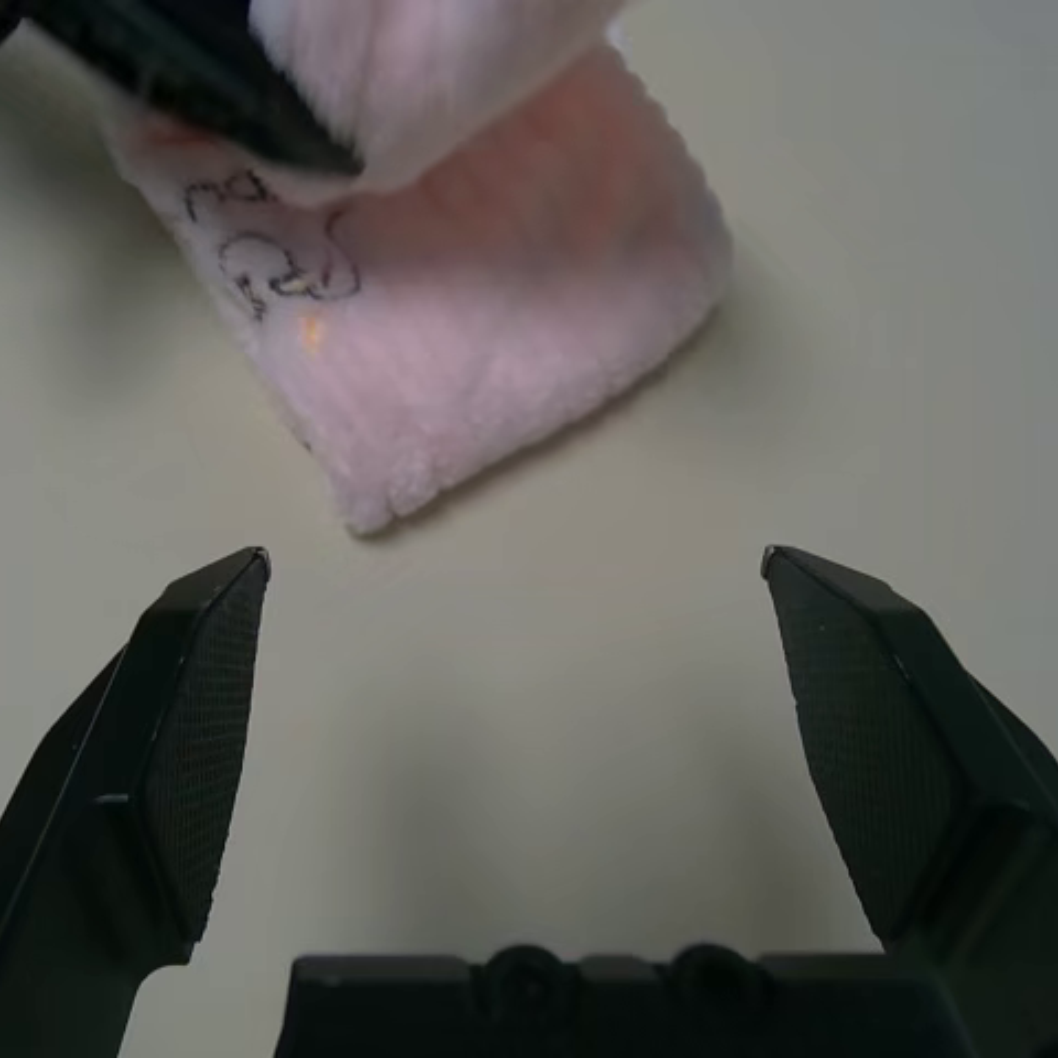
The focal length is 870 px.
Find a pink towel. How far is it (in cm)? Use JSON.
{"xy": [435, 320], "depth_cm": 21.7}
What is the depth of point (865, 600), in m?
0.101
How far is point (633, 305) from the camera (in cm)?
23.0
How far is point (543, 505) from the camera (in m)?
0.233
